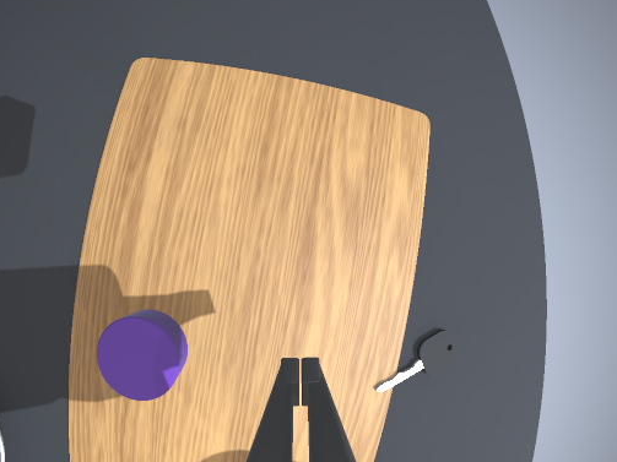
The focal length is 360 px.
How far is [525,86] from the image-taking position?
1.405m

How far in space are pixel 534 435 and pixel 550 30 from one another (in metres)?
2.212

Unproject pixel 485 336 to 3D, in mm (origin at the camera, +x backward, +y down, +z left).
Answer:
(-222, 71, -124)

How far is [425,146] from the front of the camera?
0.734ft

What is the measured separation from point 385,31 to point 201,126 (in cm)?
14.9

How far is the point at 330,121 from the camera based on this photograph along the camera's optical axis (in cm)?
21.3

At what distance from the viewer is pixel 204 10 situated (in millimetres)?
209

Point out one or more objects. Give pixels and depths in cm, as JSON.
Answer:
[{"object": "cylinder", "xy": [142, 354], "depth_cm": 15.3}, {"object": "key", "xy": [428, 358], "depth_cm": 20.7}]

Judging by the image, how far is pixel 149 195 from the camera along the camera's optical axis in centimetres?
19.0

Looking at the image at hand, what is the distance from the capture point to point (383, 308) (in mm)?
208

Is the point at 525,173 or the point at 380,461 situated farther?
the point at 525,173

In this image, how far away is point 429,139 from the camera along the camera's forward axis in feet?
0.744

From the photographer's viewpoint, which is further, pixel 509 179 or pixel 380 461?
pixel 509 179

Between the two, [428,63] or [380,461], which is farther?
[428,63]

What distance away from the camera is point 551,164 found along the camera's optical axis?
138.4cm

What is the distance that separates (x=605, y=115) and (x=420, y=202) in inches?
88.10

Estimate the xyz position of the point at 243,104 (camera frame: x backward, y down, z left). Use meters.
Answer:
(-0.205, -0.077, 0.038)

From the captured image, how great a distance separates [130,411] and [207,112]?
7.32 inches
